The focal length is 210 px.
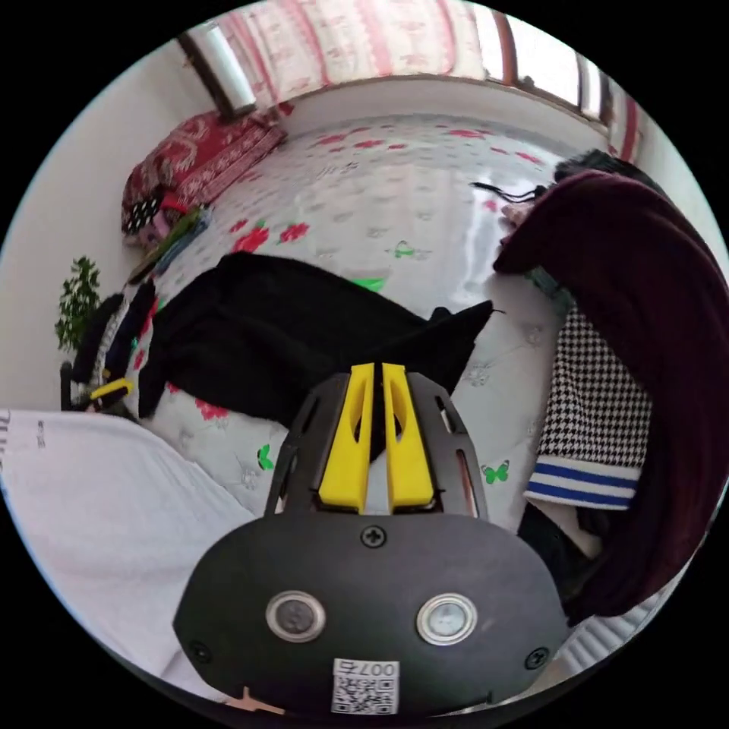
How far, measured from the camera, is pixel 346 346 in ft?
1.075

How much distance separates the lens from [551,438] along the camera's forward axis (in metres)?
0.193

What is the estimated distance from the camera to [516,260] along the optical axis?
0.278 meters

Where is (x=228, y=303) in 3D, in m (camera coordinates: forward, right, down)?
(0.437, -0.319, -0.161)

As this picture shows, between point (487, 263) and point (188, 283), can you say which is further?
point (188, 283)

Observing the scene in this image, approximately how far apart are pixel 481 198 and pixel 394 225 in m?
0.274

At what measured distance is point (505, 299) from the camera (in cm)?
30.2

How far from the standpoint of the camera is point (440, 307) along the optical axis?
12.31 inches

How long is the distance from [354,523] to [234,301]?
52.9 centimetres

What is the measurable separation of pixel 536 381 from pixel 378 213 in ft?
1.613

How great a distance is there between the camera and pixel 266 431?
314mm

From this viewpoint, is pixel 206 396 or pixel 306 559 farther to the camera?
pixel 206 396

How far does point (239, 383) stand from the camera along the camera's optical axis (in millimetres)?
352

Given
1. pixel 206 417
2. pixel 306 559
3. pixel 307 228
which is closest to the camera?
pixel 306 559

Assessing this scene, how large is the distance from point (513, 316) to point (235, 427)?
0.505 metres

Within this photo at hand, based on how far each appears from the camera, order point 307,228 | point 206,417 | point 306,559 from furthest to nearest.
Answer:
point 307,228 → point 206,417 → point 306,559

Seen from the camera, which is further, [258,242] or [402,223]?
[258,242]

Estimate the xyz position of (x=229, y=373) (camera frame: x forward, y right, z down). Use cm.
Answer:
(36.2, -25.4, 0.4)

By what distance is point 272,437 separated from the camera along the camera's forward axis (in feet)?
1.012

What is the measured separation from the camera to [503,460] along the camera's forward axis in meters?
0.231

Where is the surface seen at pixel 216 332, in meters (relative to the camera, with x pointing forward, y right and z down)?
(0.412, -0.331, -0.088)

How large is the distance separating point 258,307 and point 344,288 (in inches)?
7.41

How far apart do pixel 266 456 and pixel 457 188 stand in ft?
2.536
